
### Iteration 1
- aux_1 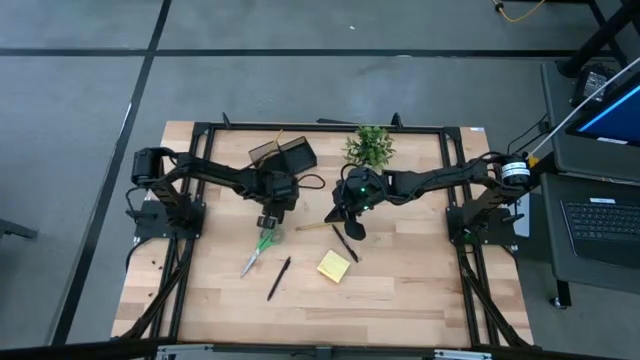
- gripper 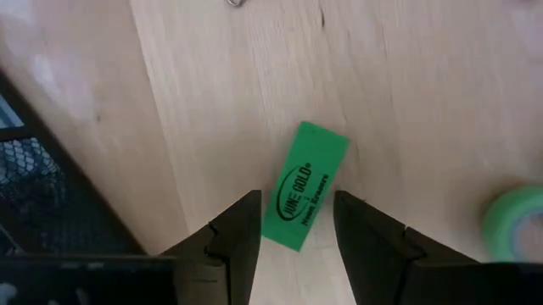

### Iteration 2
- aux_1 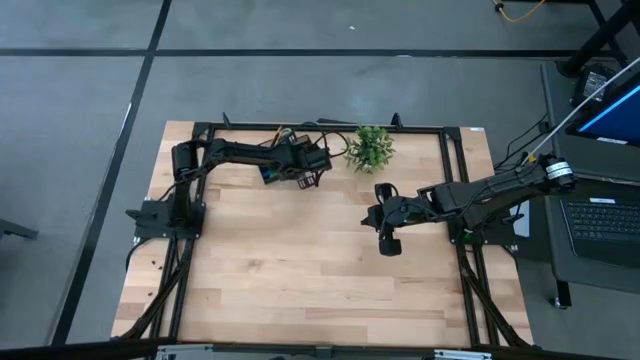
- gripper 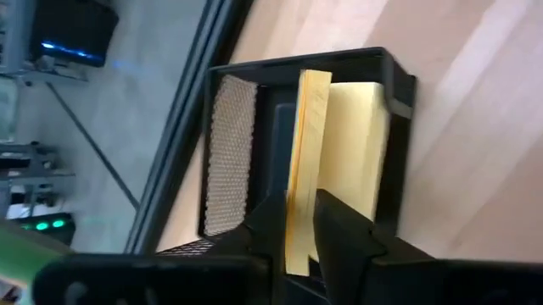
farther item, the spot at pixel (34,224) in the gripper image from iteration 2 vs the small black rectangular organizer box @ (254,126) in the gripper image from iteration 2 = The spot at pixel (34,224) in the gripper image from iteration 2.
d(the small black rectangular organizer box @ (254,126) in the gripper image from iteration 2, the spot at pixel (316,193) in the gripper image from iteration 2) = 4.0 in.
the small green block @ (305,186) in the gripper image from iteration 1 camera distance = 3.9 in.
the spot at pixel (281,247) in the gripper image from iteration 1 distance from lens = 4.4 in.
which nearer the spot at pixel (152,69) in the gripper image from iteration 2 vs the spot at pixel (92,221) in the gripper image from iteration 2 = The spot at pixel (152,69) in the gripper image from iteration 2.
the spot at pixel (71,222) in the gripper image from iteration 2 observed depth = 110.6 in.
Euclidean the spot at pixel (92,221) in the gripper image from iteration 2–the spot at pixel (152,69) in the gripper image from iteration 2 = 62.1 in.
